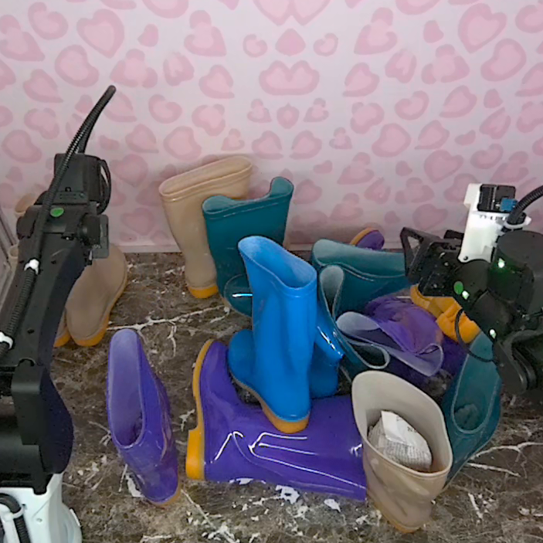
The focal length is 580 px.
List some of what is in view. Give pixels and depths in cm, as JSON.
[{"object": "beige boot with paper stuffing", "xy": [404, 422], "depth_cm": 74.8}, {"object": "blue boot upright", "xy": [286, 358], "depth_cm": 81.0}, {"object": "purple boot lying centre", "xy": [230, 440], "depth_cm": 87.7}, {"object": "teal boot standing at back", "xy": [229, 220], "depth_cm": 94.2}]
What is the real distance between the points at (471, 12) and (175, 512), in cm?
89.9
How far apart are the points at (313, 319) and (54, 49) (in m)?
0.620
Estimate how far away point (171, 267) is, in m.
1.212
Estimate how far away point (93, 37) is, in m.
0.931
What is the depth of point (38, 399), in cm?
52.3
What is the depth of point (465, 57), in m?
0.963
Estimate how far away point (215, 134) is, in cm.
106.4
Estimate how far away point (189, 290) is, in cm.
114.8
